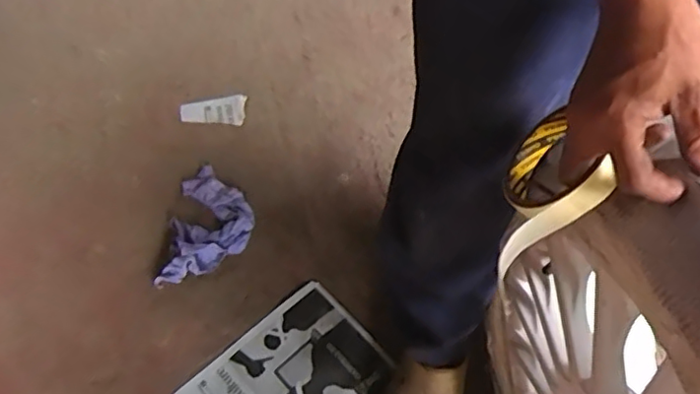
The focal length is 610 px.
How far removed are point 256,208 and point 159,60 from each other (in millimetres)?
483

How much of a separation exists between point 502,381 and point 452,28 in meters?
0.48

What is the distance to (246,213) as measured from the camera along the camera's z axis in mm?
1035

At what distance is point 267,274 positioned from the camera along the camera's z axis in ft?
3.22

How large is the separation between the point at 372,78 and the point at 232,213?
39.2cm

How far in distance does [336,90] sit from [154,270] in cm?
48.6

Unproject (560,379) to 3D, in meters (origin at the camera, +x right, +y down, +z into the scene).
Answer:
(0.199, 0.173, 0.576)

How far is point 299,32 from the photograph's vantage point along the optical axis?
133.2 centimetres

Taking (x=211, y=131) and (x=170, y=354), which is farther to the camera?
(x=211, y=131)

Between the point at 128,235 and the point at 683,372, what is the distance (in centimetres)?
91.0

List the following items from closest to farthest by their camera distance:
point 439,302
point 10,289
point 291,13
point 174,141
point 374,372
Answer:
point 439,302
point 374,372
point 10,289
point 174,141
point 291,13

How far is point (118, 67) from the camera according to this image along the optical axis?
1.31 m

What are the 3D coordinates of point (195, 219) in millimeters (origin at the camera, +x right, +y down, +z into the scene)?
(-263, 38, 1039)

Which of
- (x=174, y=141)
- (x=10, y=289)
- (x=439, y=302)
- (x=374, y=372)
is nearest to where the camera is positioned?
(x=439, y=302)

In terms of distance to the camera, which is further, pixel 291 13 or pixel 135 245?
pixel 291 13

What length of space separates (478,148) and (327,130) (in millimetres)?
707

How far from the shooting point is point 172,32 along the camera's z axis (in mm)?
1394

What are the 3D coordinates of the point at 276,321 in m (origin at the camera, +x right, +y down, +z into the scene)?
(-0.113, 0.192, 0.938)

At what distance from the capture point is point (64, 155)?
1.11 meters

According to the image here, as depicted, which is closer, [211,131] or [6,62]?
[211,131]

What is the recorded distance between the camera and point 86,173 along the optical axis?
1098 mm

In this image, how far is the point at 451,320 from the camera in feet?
2.29

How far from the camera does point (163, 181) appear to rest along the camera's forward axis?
3.645ft
